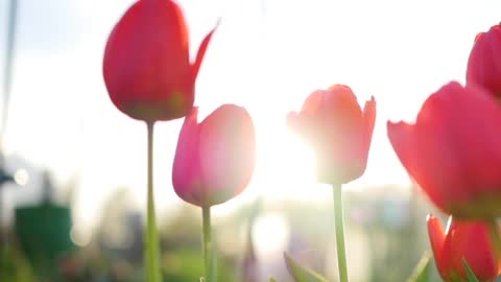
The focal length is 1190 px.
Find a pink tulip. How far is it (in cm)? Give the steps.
Position in the image: (214, 156)
Edges: (192, 204), (236, 106)
Apparent size = √((236 − 192)² + (204 − 106)²) = 107 px
Actual size ≈ 6.1 cm
Distance = focal length × actual size / apparent size = 1190 × 6.1 / 107 = 67.8 cm
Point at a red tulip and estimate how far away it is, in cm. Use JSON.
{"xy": [461, 153], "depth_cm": 54.0}
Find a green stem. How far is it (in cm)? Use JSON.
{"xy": [342, 259], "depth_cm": 65.2}
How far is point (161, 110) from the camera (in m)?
0.666
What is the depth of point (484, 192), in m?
0.544
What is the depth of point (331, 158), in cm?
68.2
